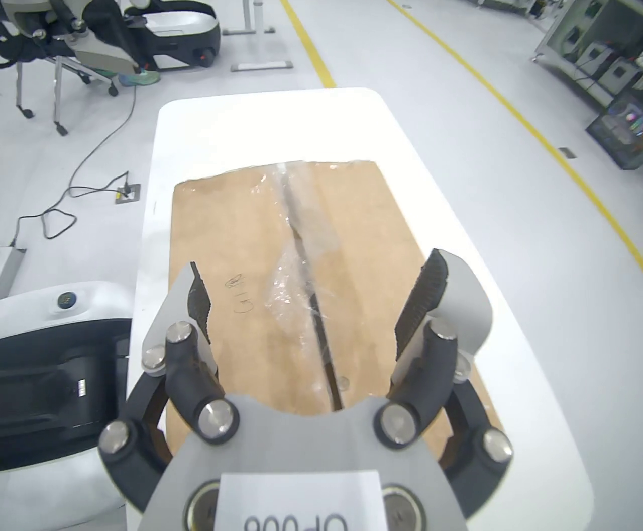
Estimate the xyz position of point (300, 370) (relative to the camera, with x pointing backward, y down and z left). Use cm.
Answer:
(-18.4, 8.4, 0.6)

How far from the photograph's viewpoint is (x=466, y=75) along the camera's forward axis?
194.2 cm

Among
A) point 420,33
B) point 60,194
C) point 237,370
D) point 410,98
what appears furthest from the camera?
point 420,33

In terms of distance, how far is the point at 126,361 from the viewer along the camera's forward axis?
25.83 inches

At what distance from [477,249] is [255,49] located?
227.8 centimetres

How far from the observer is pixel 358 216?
254 millimetres

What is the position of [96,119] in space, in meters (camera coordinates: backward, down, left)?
(-1.432, -0.895, 1.329)

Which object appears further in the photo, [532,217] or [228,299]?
[532,217]

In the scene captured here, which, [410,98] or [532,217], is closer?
[532,217]

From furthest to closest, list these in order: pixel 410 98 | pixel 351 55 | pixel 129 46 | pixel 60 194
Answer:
pixel 351 55
pixel 410 98
pixel 129 46
pixel 60 194

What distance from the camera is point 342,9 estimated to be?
2433mm

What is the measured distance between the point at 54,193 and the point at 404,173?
1660 mm

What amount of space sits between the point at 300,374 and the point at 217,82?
2.134m

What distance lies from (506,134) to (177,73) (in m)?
2.465

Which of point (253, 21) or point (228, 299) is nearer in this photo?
point (228, 299)

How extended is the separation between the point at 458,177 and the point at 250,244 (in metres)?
1.570

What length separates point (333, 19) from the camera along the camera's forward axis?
89.71 inches

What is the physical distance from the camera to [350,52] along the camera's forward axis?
1.979 m

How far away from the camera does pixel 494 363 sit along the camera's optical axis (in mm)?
341

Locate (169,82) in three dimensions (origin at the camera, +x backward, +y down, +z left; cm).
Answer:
(-165.3, -128.7, 99.4)

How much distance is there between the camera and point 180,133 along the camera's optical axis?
1.778 ft

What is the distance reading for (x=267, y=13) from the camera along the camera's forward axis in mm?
2270

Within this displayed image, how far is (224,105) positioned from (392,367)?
687 mm
